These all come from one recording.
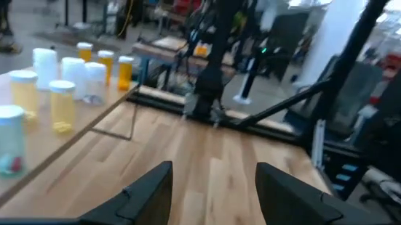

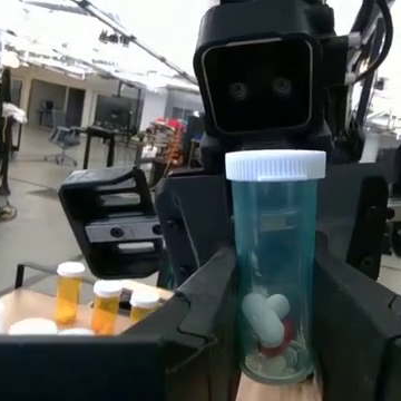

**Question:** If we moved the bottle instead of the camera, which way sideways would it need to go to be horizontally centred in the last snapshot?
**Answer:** right

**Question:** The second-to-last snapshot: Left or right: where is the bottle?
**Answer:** left

